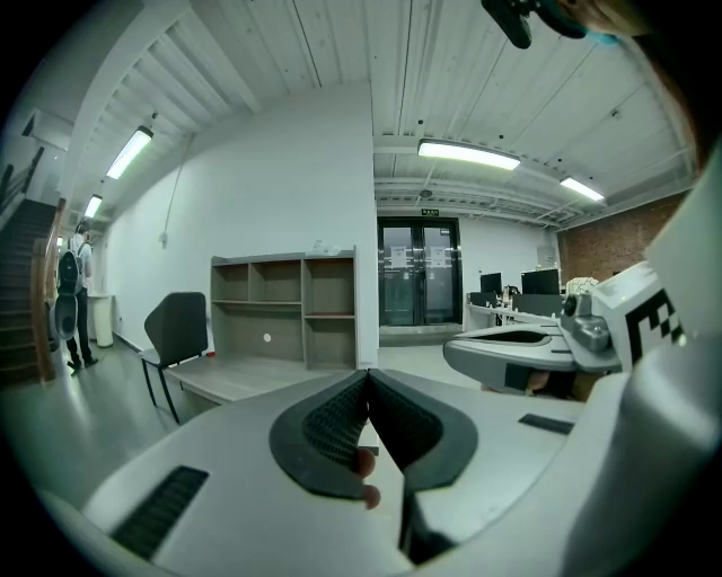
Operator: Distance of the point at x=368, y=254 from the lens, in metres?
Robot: Around 0.870 metres.
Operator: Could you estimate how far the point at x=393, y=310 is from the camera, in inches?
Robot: Roughly 135.7 inches from the viewpoint.
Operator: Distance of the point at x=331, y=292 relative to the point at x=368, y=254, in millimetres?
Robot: ~277 millimetres
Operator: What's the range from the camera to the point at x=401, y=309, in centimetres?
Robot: 343.7 centimetres or so.
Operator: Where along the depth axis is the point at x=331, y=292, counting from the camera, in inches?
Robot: 34.3 inches, roughly.
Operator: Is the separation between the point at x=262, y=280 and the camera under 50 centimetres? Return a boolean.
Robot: false
